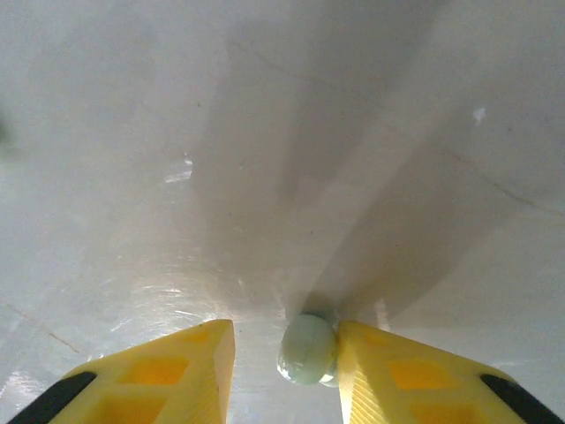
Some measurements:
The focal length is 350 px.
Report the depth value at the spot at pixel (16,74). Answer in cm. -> approximately 6.1 cm
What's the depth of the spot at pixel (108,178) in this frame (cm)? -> approximately 7.4 cm
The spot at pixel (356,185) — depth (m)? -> approximately 0.066 m
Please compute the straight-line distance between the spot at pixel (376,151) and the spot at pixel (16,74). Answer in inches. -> approximately 2.6 in
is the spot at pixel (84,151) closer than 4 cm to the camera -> no
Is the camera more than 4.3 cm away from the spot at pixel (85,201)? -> yes
